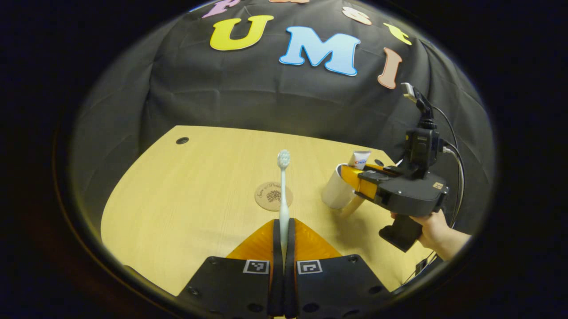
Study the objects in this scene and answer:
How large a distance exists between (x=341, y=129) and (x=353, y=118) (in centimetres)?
11.8

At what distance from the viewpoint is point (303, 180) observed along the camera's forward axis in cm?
41.7

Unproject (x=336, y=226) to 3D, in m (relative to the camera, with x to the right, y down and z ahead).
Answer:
(0.126, 0.167, 0.297)

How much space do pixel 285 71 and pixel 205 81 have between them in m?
0.458

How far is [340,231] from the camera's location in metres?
0.284

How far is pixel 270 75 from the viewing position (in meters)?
0.606

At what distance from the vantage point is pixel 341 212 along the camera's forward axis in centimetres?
33.4

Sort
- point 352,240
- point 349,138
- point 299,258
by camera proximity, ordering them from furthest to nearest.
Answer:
point 349,138
point 352,240
point 299,258

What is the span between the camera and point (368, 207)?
0.356 metres

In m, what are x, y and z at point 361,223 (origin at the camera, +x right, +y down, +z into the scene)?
(0.204, 0.177, 0.306)

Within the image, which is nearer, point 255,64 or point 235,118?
point 255,64

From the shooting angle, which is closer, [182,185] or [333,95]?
[182,185]

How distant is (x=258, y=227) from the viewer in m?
0.270

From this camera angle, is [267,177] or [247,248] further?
[267,177]

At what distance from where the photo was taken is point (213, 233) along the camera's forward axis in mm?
232

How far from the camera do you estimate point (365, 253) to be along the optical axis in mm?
229

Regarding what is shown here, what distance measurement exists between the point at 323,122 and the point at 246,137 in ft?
1.535

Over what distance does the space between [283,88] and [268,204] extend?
661mm

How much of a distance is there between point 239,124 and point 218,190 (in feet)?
1.908

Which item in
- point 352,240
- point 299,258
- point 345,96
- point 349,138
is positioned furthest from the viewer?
point 349,138

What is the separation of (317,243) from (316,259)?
0.027 metres

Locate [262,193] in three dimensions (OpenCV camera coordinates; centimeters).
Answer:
(-5.6, 8.1, 34.6)

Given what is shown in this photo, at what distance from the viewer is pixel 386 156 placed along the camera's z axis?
27.05 inches
